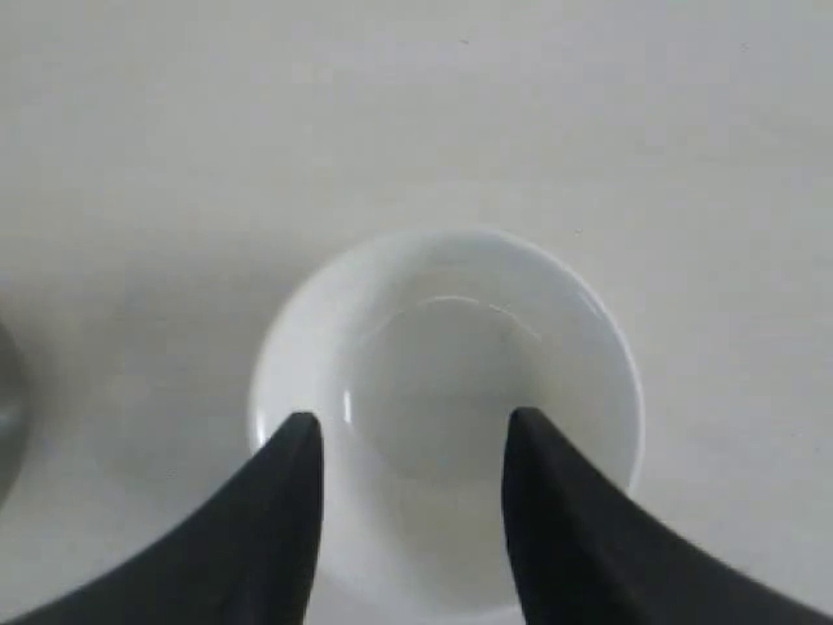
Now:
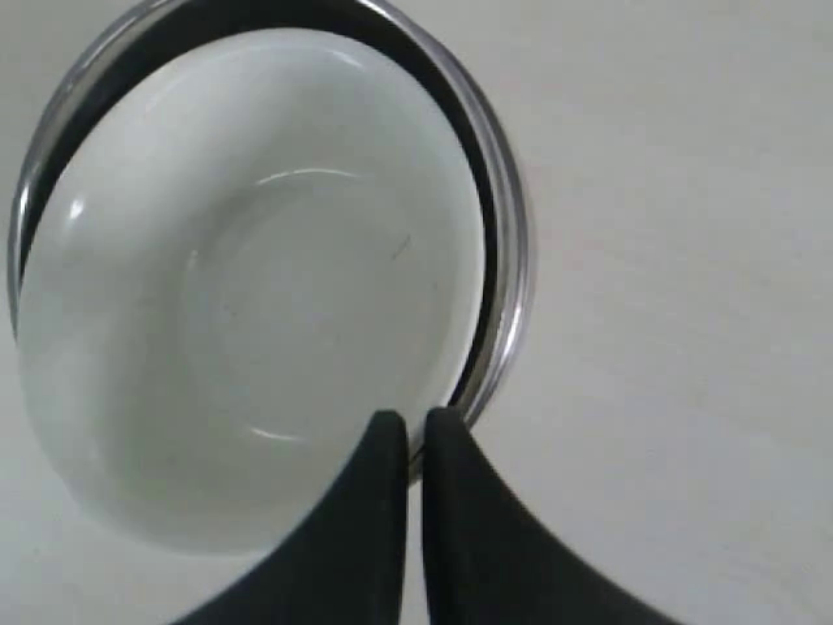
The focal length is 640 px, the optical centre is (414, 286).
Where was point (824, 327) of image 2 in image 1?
[228, 346]
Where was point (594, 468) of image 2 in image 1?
[139, 493]
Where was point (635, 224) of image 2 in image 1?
[110, 322]
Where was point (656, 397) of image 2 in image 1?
[158, 430]
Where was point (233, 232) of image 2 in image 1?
out of view
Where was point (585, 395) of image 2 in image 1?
[118, 447]
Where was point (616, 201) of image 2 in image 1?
[94, 311]
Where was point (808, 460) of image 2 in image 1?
[248, 432]
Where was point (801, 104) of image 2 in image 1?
[171, 216]
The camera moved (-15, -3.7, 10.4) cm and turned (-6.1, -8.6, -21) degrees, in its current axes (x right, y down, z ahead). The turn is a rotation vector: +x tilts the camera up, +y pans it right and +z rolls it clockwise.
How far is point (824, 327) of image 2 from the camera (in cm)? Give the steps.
Match in image 1: (228, 346)
Lens distortion: small
Corrected for the turn = (228, 346) rotated by (6.1, 8.6, 21) degrees = (330, 227)
Shift in x = 330 - 824 = -494 px
Pixels from centre = 330 - 414 = -84 px
Depth = (focal length · move right - pixels from centre · move ahead) / shift = (640 · (-15) - (-84) · 10.4) / (-494) = (-9600 - (-873.6)) / (-494) = -8726.4 / (-494) = 17.7 cm
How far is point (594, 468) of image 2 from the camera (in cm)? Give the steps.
Match in image 1: (139, 493)
Lens distortion: small
Corrected for the turn = (139, 493) rotated by (6.1, 8.6, 21) degrees = (210, 326)
Shift in x = 210 - 594 = -384 px
Pixels from centre = 210 - 414 = -204 px
Depth = (focal length · move right - pixels from centre · move ahead) / shift = (640 · (-15) - (-204) · 10.4) / (-384) = (-9600 - (-2121.6)) / (-384) = -7478.4 / (-384) = 19.5 cm
